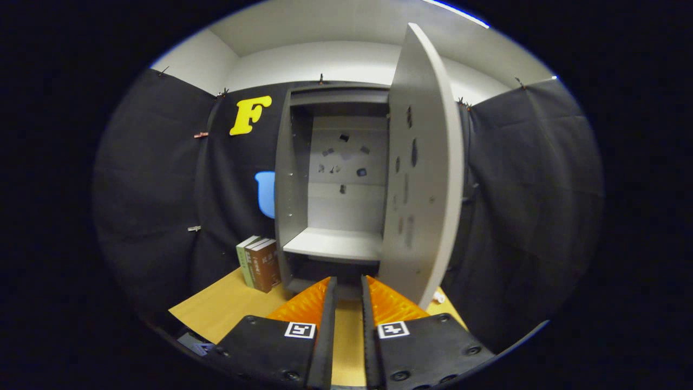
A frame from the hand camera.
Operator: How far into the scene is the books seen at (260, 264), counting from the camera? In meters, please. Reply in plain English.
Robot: From the viewpoint of this photo, the books seen at (260, 264) is 0.591 meters away.
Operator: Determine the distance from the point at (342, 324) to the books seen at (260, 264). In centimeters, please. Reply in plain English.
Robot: In the real scene, the point at (342, 324) and the books seen at (260, 264) are separated by 40.2 centimeters, point to point.
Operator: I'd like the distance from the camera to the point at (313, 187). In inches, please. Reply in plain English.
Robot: The range from the camera to the point at (313, 187) is 31.6 inches.
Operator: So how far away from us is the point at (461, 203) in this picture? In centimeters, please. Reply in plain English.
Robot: The range from the camera to the point at (461, 203) is 88.0 centimeters.
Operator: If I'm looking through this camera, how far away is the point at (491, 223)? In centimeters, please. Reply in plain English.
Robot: From where the picture was taken, the point at (491, 223) is about 72.5 centimeters away.
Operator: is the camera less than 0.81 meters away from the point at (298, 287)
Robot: Yes.
